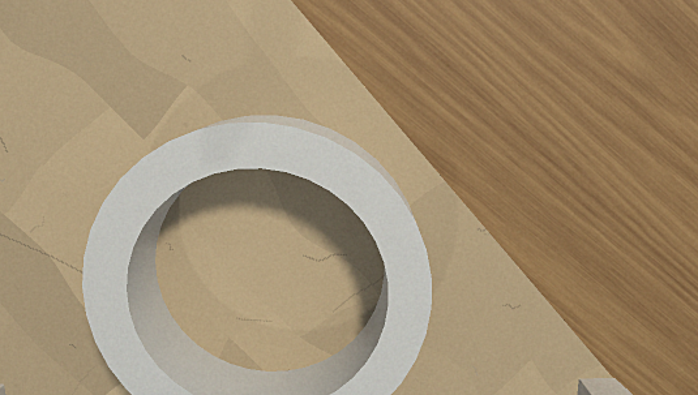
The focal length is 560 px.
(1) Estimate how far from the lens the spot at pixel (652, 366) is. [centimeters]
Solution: 19.7 cm.
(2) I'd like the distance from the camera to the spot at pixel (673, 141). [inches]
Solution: 7.0 in.
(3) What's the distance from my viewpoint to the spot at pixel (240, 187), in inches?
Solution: 7.1 in.
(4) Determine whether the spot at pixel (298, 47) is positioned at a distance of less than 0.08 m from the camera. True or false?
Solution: False.
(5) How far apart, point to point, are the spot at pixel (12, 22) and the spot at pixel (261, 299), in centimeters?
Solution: 11.4 cm.
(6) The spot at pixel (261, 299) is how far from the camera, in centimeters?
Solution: 19.0 cm.
